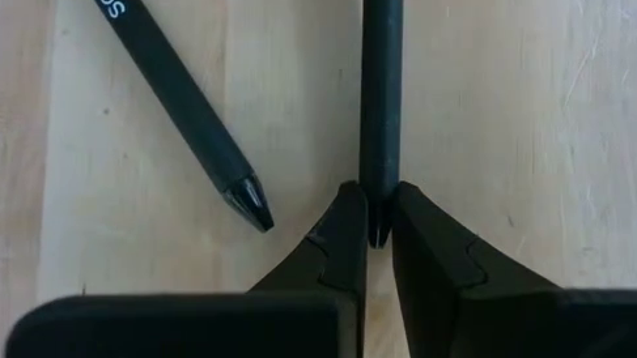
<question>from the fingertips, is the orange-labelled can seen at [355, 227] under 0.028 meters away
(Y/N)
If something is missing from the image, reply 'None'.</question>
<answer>None</answer>
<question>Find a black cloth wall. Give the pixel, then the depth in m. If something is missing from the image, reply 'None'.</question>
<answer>None</answer>
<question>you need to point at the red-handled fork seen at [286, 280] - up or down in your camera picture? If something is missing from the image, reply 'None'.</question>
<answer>None</answer>
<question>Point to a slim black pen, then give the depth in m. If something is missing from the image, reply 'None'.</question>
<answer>[381, 58], 0.089 meters</answer>
